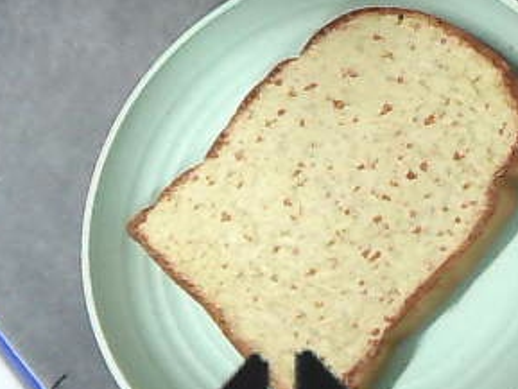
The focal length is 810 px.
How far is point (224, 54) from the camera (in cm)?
34.2
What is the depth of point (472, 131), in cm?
27.8
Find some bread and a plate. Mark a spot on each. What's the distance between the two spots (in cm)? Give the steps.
Bread: at (353, 190), depth ~ 29.2 cm
Plate: at (488, 352), depth ~ 27.4 cm
Gap across the image ~ 7.0 cm
Depth gap = 29.2 - 27.4 = 1.8 cm
Total distance = sqrt(gap across the image**2 + depth gap**2) = sqrt(7.0**2 + 1.8**2) = 7.2 cm
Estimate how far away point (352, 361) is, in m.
0.27
